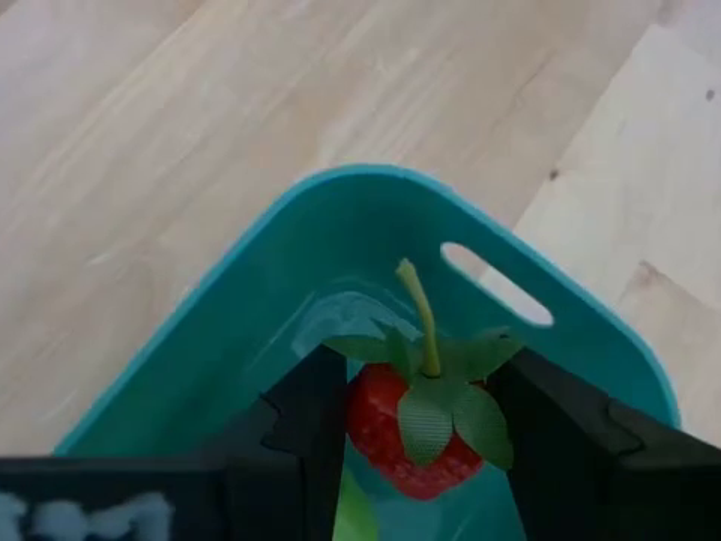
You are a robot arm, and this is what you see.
In terms of distance to the camera, between the teal-blue container at pixel (263, 325) and the small red strawberry at pixel (412, 429) the larger belongs to the teal-blue container.
The distance from the camera to the point at (290, 331) is 15.2 centimetres.
The distance separating the teal-blue container at pixel (263, 325) and the point at (583, 343) is roughly 8.3 centimetres.
The z-distance from the camera to the point at (555, 250) is 17.4 centimetres.
The camera is separated from the point at (271, 172) by 16.8 centimetres.
The distance from the camera to the point at (36, 248) is 15.2 centimetres.
From the lens, the point at (583, 343) is about 11.2 centimetres away.
